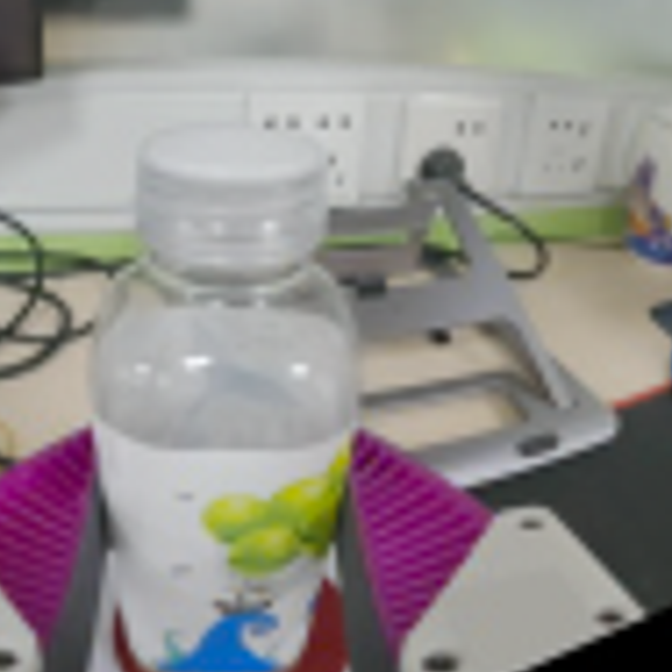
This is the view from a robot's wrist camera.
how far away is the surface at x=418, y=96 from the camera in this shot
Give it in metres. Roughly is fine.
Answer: Approximately 0.42 m.
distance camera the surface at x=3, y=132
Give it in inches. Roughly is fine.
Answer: Approximately 14 in.
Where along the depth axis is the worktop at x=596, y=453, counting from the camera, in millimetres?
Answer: Approximately 311 mm.
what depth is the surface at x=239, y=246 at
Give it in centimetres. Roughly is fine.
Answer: Approximately 10 cm.
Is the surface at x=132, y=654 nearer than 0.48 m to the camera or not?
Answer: Yes.
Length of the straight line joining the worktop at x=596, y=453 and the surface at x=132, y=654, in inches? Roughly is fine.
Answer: Approximately 9 in.
